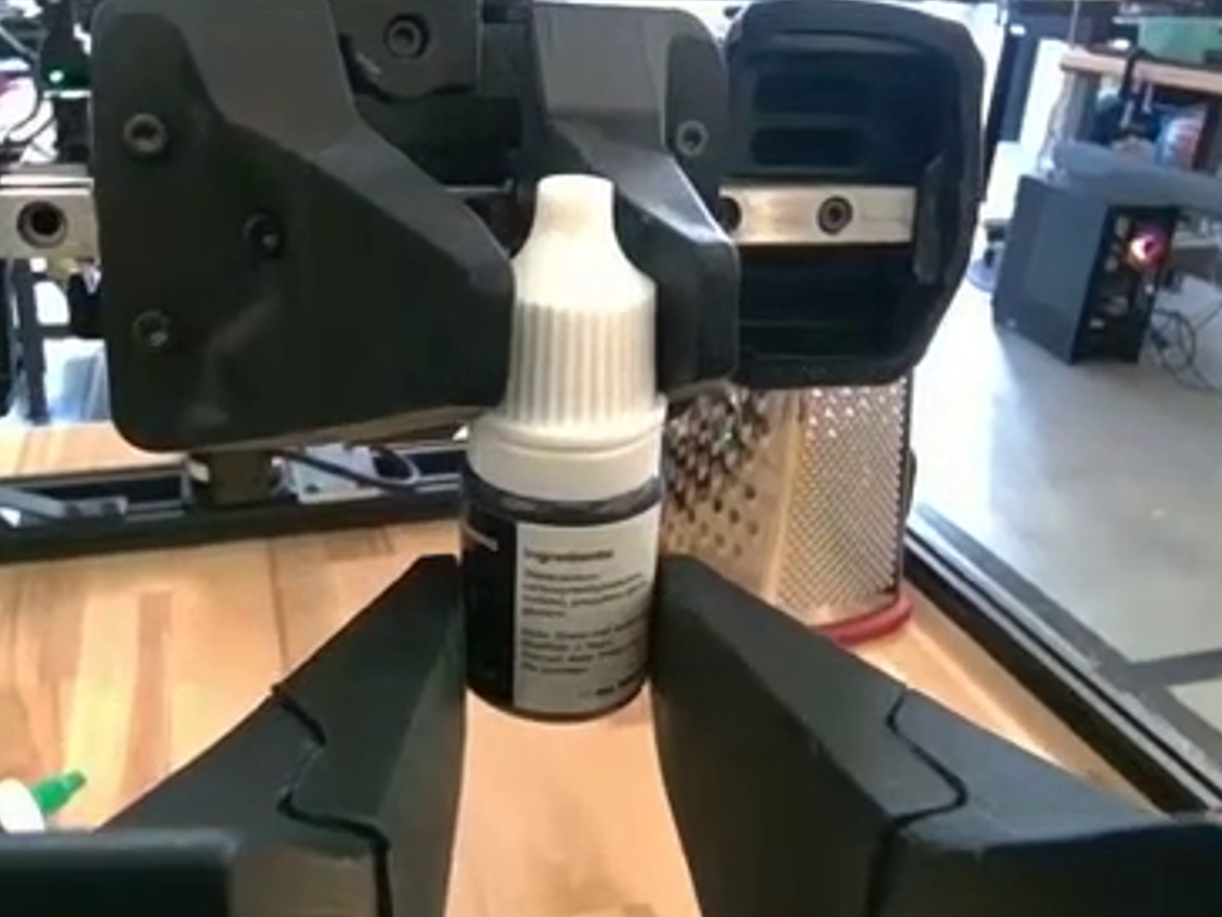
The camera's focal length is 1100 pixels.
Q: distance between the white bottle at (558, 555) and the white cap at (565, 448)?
0.4 inches
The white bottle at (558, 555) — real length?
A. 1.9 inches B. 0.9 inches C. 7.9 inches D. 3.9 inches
A.
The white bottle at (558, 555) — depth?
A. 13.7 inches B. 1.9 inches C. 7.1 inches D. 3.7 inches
D.
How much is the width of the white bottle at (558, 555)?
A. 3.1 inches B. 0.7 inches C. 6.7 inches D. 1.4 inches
B.
